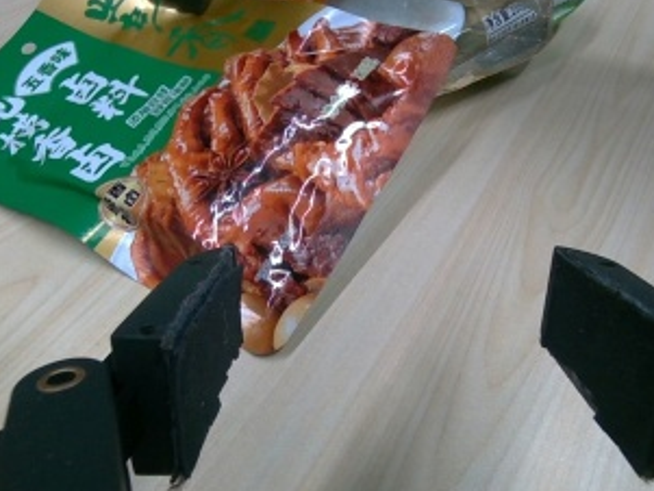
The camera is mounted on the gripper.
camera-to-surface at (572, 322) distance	89 mm
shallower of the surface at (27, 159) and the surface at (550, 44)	The surface at (27, 159)
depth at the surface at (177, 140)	212 mm
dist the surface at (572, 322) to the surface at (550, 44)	267 mm
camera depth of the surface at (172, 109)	222 mm
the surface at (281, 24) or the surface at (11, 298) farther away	The surface at (281, 24)
